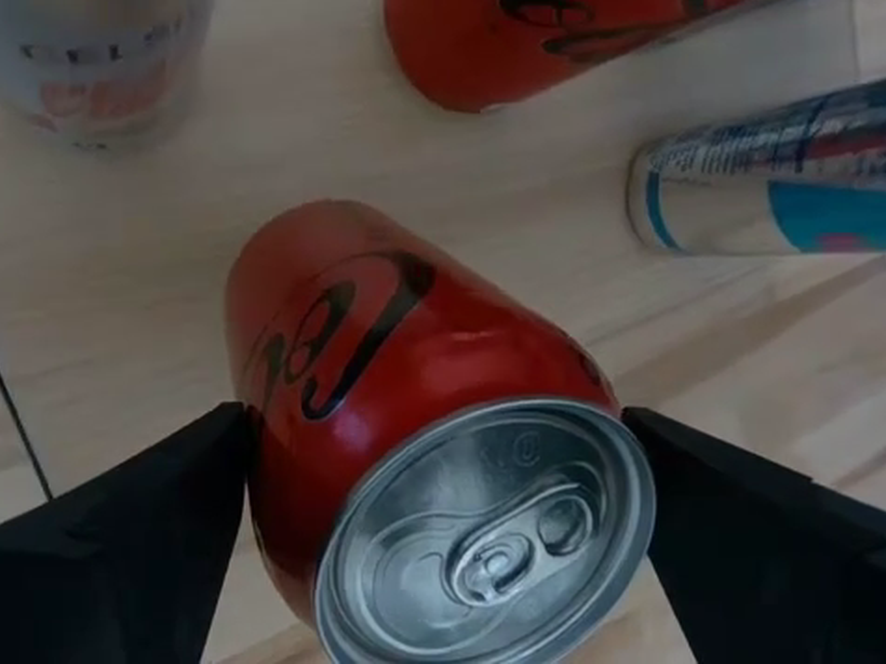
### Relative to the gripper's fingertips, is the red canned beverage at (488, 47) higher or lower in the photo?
Higher

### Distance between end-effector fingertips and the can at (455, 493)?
Roughly 25 mm

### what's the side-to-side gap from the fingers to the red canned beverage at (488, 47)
Right by 16 mm

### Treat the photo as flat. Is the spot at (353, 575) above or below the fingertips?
Below

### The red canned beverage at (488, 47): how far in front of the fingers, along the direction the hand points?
Roughly 93 mm

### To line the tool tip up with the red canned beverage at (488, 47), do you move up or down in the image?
Up

